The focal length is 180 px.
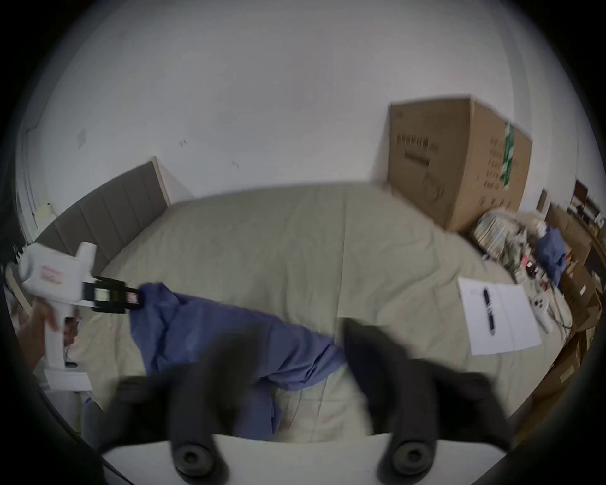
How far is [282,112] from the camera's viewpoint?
78.4 cm

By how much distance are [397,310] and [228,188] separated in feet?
3.623

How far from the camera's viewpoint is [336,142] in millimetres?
871

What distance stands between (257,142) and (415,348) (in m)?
1.083

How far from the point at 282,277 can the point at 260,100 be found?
91.6cm

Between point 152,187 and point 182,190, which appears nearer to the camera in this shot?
point 152,187

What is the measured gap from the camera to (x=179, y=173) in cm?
97.7

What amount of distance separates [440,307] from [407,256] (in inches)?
6.50

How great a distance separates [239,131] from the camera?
0.842 metres

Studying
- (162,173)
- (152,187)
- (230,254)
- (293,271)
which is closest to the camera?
(293,271)

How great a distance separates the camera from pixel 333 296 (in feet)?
1.139

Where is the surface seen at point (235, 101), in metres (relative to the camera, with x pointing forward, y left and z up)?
(0.731, 0.368, 0.771)

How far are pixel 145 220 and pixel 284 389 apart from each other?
44.54 inches

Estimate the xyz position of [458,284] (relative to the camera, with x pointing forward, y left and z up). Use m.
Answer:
(0.320, -0.377, -0.102)

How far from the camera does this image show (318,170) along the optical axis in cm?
97.4

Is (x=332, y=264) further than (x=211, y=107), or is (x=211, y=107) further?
(x=211, y=107)

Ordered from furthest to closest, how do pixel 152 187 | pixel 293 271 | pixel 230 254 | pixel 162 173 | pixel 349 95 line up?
pixel 162 173 → pixel 152 187 → pixel 349 95 → pixel 230 254 → pixel 293 271

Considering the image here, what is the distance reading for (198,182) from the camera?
1.023 metres

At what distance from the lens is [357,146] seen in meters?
0.875

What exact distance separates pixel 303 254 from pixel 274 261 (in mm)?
77

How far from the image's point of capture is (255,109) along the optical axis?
76.8cm

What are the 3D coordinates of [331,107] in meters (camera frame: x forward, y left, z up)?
(0.758, -0.147, 0.705)
